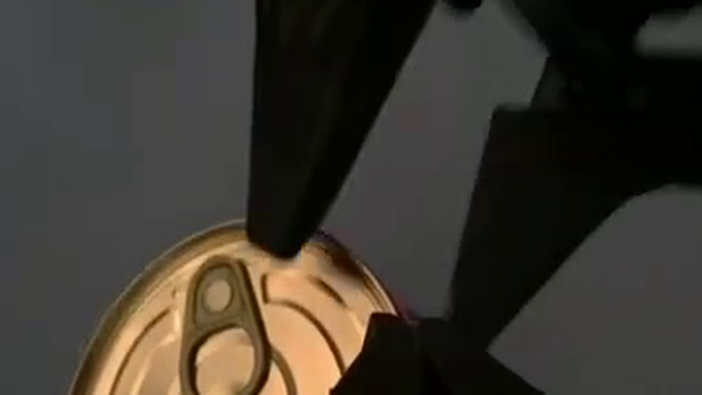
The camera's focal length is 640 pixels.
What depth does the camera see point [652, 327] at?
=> Roughly 10.3 in
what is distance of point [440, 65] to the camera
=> Roughly 13.4 in
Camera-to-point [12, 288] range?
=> Roughly 9.1 in
